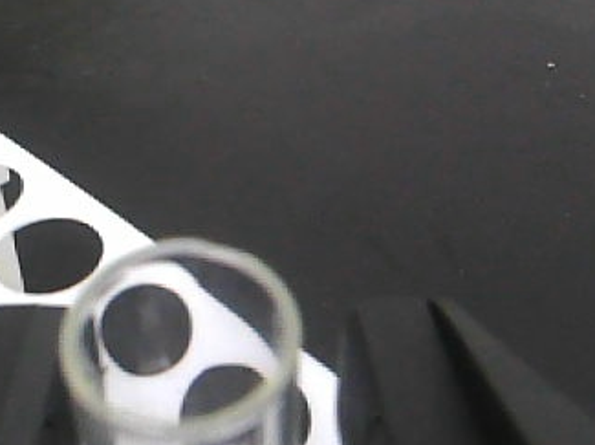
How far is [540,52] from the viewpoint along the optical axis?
0.44 m

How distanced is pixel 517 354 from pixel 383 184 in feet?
0.29

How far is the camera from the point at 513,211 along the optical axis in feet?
1.18

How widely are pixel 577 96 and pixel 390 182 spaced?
0.11 meters

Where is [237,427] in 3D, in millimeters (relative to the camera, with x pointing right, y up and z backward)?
(-6, -20, -90)

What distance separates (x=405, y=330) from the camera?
0.11 metres

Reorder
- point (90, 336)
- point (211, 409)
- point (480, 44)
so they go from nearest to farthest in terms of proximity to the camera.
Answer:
point (90, 336), point (211, 409), point (480, 44)

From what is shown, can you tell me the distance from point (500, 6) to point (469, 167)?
0.452 ft

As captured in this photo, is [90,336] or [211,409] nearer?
[90,336]

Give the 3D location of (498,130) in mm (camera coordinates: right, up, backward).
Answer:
(86, 40, -396)

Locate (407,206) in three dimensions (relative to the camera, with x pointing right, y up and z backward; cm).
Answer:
(4.2, 0.7, -35.8)

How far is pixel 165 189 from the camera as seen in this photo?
35.7cm

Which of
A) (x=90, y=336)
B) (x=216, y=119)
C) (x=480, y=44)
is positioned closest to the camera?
(x=90, y=336)

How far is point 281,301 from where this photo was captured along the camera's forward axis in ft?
0.35

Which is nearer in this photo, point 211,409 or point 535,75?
point 211,409

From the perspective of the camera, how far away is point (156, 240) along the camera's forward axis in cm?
32.9

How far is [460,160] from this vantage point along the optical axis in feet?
1.25

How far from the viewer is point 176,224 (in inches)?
13.50

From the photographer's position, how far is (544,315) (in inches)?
12.63

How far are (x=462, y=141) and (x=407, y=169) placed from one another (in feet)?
0.10

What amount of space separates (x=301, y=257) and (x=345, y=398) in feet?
0.73
